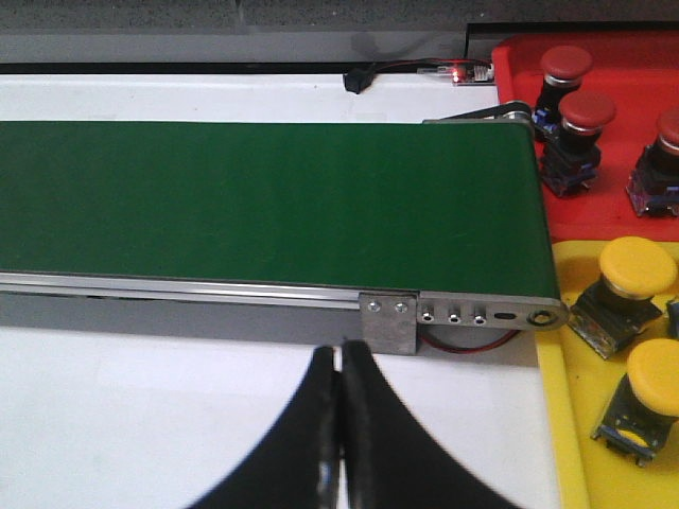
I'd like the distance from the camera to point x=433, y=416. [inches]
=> 12.7 in.
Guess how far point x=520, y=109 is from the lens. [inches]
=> 15.1 in.
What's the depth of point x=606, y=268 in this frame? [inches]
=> 11.3 in.
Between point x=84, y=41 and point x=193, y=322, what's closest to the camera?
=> Point x=193, y=322.
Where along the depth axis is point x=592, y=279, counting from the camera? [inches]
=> 14.0 in.
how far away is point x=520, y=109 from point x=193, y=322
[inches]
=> 11.2 in.
